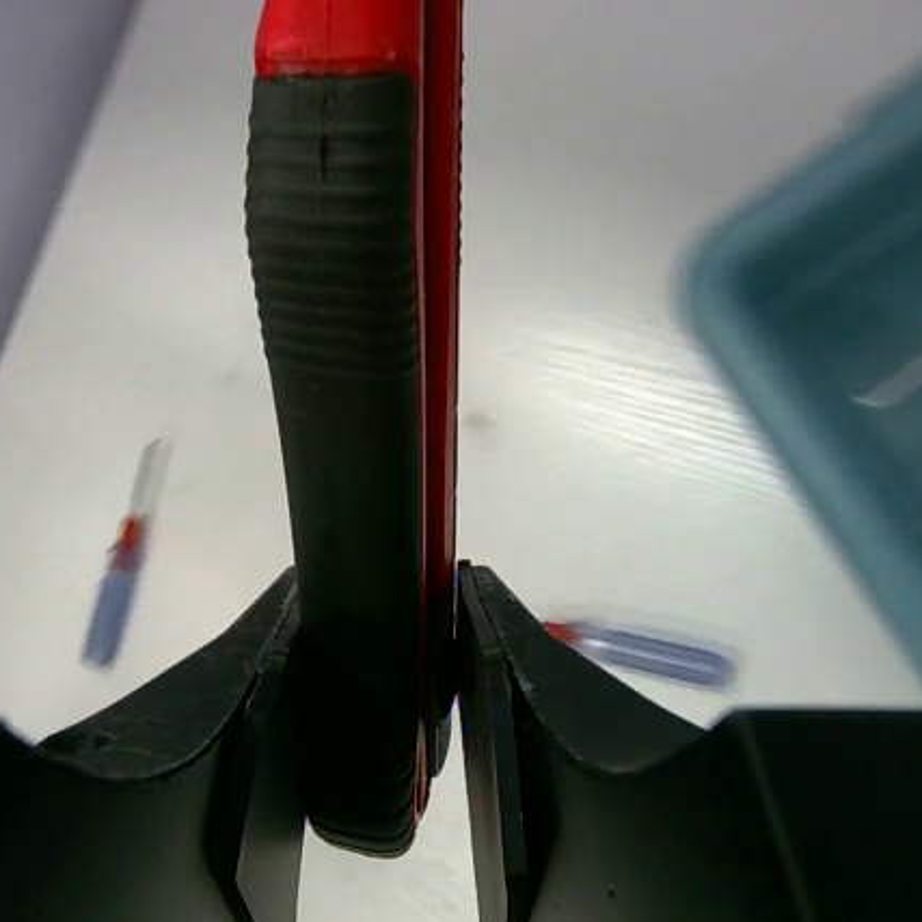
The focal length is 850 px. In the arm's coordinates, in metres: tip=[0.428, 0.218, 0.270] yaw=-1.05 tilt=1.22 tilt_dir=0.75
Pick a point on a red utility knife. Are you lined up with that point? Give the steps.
Red utility knife: pixel (350, 273)
Going straight down, the gripper lands at: (727, 661)
Error right in the picture ≈ 0.037 m (as if seen from straight overhead; perspective puts the point's pixel left of the landing spot)
Error up in the picture ≈ 0.019 m
Picture right, in the arm's axes = (cos(yaw), sin(yaw)) = (cos(-1.05), sin(-1.05)) = (0.498, -0.867)
Picture up, in the arm's axes = (-sin(yaw), cos(yaw)) = (0.867, 0.498)
Move = error right × picture right + error up × picture up = 0.037 × (0.498, -0.867) + 0.019 × (0.867, 0.498) = (0.035, -0.023) m
Goal = tip + move = (0.428, 0.218) + (0.035, -0.023) = (0.463, 0.195) m
Distance to move = √(0.035² + (-0.023)²) = 0.042 m
Lined up (within 0.02 m)? 0.042 ≥ 0.02, so no
